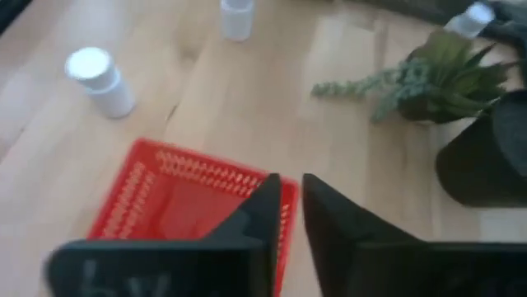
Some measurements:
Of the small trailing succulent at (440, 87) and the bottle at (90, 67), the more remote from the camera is the small trailing succulent.
